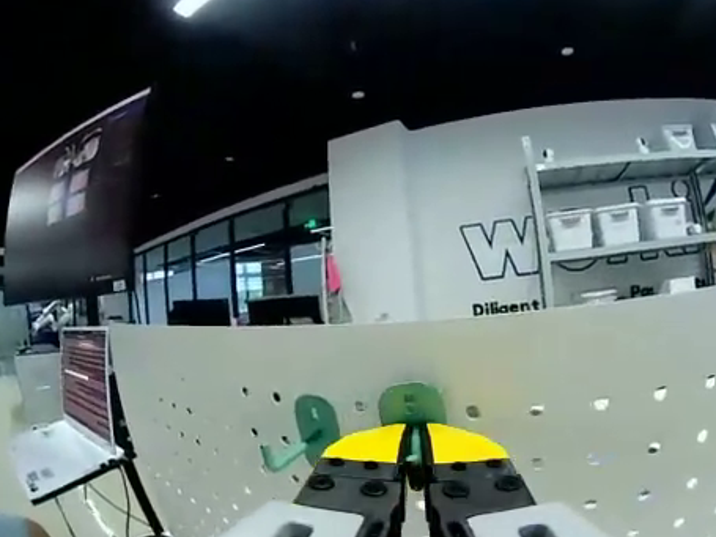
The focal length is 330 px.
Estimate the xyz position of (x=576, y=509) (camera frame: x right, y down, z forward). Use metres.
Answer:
(0.089, 0.106, 0.091)

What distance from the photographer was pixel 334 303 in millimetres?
2715

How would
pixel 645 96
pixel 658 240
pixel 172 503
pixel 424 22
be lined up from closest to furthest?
pixel 172 503, pixel 658 240, pixel 424 22, pixel 645 96

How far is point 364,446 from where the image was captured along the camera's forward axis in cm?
8.8

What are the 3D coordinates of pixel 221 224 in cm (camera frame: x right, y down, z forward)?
(-195.9, -61.3, 442.4)

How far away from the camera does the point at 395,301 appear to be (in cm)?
257.4

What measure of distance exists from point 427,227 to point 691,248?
224.0 cm

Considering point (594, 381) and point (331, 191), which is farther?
point (331, 191)

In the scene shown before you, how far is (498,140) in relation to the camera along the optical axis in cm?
241.9

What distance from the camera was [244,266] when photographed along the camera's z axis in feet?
13.737

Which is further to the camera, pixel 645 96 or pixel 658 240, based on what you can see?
pixel 645 96

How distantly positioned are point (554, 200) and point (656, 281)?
3.433 ft

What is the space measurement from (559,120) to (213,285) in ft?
15.026

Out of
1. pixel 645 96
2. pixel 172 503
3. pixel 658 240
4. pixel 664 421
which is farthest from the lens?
pixel 645 96

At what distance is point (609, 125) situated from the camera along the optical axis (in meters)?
1.926

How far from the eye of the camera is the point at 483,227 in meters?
2.459

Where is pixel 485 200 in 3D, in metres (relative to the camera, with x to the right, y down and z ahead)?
(0.998, -0.542, 2.459)

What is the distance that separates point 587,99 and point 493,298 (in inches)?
78.18

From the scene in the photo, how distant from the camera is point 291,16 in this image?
1575 millimetres

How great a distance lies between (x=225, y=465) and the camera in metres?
0.195

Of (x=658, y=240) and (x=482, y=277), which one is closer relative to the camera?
(x=658, y=240)

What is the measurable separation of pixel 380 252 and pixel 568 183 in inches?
61.12

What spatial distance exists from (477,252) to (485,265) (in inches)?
4.64
